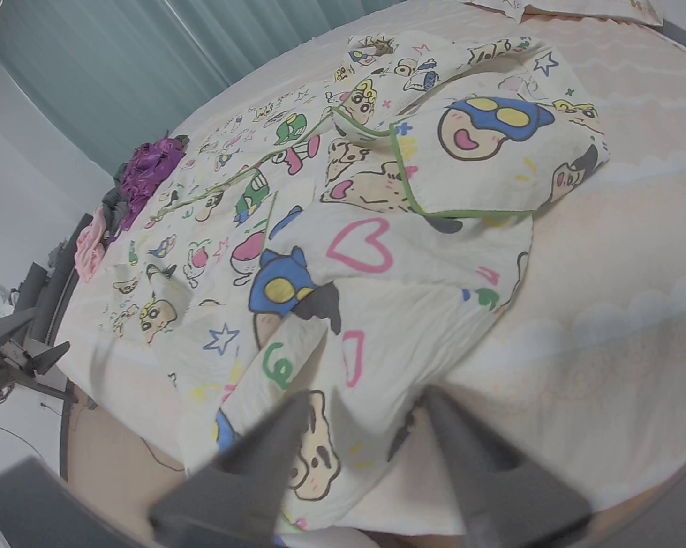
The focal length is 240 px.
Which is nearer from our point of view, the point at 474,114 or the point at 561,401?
the point at 561,401

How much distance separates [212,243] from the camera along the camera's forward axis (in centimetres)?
21.4

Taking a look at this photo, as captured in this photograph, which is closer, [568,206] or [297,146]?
[568,206]

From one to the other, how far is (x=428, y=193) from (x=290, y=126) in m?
0.244

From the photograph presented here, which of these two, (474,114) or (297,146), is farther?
(297,146)

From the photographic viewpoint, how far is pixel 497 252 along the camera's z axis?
9.0 centimetres

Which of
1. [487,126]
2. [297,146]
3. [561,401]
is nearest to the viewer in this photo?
[561,401]

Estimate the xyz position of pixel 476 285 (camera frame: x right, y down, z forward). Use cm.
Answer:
(4.9, 0.5, 8.2)

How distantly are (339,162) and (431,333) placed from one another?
4.96 inches

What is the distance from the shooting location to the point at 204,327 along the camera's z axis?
0.507ft

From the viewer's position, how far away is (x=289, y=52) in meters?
0.834

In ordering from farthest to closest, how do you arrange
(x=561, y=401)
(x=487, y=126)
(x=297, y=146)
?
(x=297, y=146)
(x=487, y=126)
(x=561, y=401)

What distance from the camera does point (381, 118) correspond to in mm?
172

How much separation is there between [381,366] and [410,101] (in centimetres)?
19.4

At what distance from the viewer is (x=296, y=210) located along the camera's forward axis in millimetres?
169

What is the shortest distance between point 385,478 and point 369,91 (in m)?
0.274

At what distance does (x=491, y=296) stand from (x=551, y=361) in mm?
37

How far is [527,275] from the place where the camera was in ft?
0.288

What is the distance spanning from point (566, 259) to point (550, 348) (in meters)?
0.042

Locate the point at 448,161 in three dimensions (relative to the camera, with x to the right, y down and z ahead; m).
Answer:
(0.045, -0.048, 0.092)

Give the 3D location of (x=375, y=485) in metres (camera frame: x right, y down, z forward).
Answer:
(0.012, 0.089, 0.082)

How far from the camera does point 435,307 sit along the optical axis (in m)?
0.082

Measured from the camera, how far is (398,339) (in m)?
0.083
